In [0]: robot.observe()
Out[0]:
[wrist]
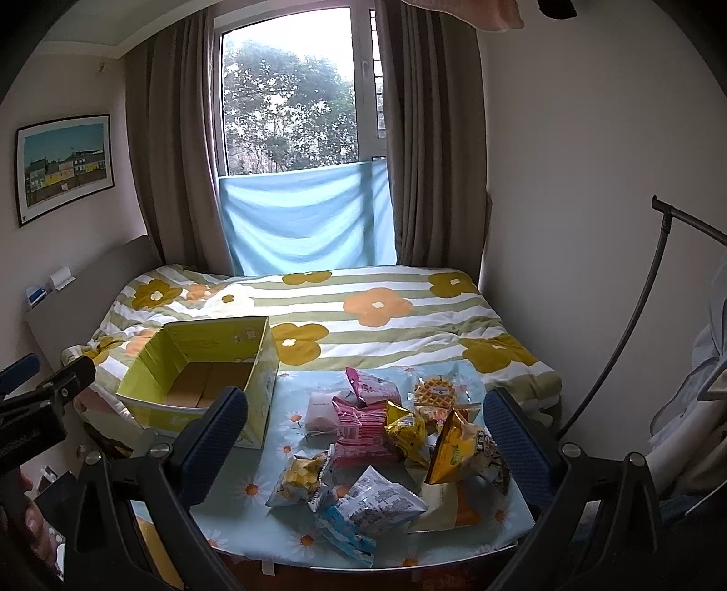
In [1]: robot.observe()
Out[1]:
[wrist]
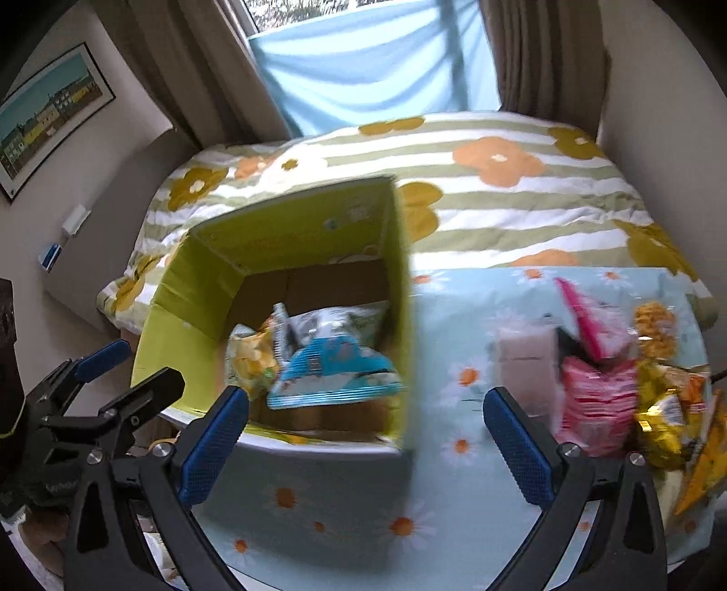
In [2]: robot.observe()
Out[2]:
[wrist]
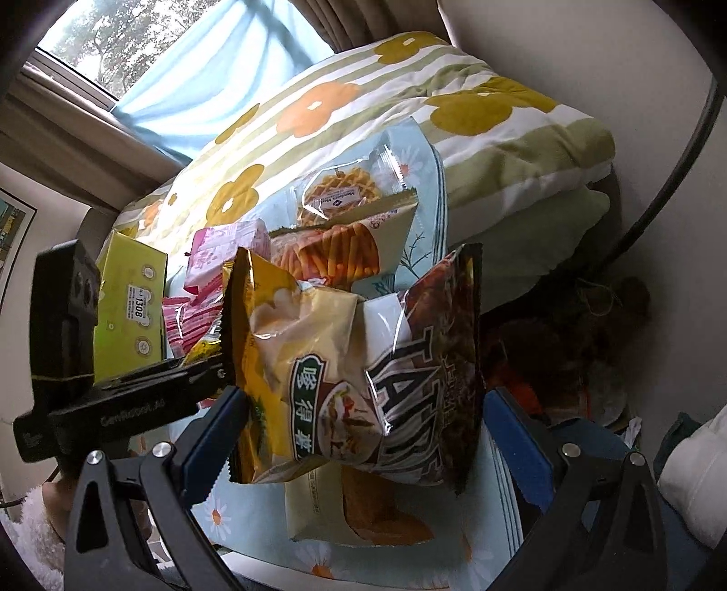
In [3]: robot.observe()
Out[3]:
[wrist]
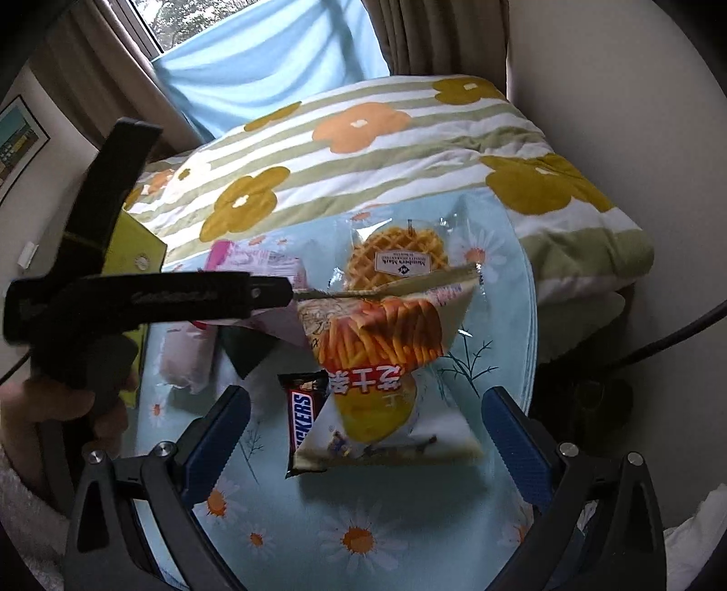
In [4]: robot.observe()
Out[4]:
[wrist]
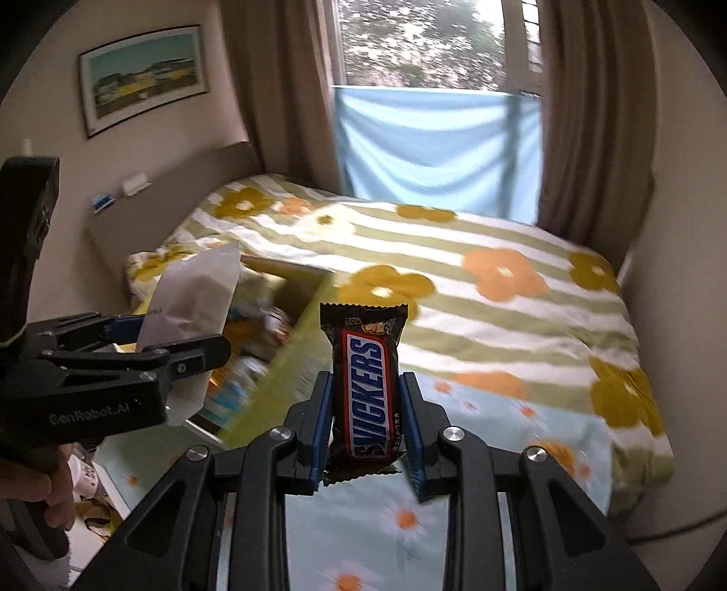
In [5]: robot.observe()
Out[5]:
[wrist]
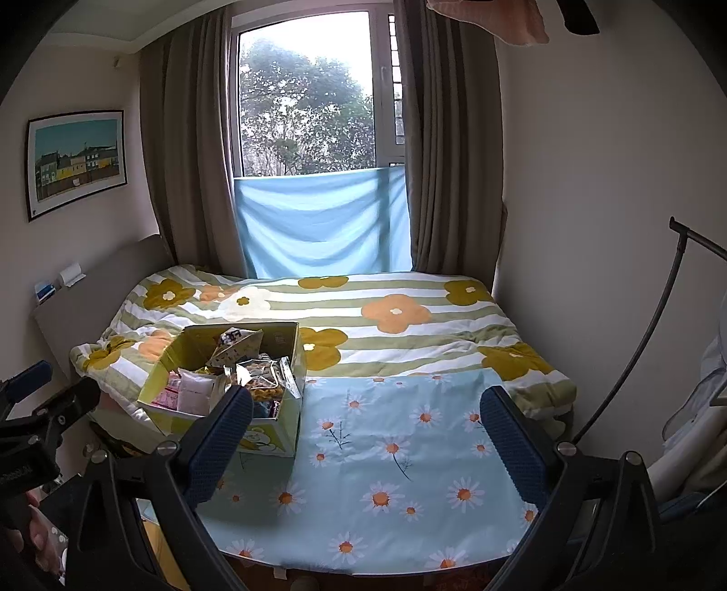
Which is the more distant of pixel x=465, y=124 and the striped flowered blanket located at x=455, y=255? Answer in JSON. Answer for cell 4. {"estimate": "pixel x=465, y=124"}
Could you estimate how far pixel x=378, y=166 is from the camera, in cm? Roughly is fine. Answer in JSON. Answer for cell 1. {"estimate_cm": 77}
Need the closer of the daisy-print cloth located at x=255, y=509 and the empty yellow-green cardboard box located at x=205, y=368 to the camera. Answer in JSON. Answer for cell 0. {"estimate": "daisy-print cloth"}
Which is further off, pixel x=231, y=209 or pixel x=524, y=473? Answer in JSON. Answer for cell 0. {"estimate": "pixel x=231, y=209"}
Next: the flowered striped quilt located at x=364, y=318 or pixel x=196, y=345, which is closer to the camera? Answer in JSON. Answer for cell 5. {"estimate": "pixel x=196, y=345"}
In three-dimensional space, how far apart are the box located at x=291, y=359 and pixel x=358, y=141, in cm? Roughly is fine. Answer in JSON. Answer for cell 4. {"estimate_cm": 137}
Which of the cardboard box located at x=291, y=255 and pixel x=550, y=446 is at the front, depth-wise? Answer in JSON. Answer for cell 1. {"estimate": "pixel x=550, y=446"}
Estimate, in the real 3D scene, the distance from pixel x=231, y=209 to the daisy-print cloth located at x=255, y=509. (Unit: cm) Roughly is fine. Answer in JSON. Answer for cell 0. {"estimate_cm": 160}
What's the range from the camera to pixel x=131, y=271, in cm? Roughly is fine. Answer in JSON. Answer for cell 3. {"estimate_cm": 26}
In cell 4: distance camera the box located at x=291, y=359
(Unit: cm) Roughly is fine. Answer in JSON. {"estimate_cm": 27}
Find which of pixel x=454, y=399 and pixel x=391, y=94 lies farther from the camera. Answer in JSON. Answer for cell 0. {"estimate": "pixel x=391, y=94"}
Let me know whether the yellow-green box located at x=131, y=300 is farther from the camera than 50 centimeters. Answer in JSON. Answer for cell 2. {"estimate": false}
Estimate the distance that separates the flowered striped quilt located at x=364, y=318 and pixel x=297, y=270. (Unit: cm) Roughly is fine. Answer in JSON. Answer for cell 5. {"estimate_cm": 76}
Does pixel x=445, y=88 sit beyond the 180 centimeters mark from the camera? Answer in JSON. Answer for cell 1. {"estimate": false}
